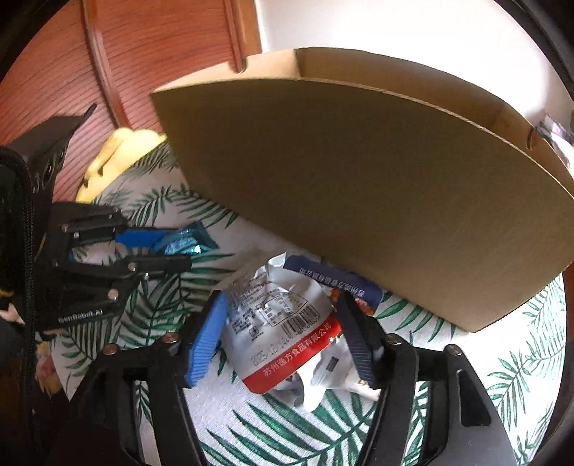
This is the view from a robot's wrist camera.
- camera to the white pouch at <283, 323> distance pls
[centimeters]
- About 10.4 cm from the camera.
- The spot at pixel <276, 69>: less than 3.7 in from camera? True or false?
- false
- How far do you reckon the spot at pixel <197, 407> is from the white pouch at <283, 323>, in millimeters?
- Best guess: 82 mm.
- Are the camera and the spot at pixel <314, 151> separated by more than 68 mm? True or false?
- true
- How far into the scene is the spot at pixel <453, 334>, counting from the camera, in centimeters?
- I'd estimate 10.6 cm.
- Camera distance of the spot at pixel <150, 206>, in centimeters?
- The camera is 22.2 cm from the spot at pixel <150, 206>.
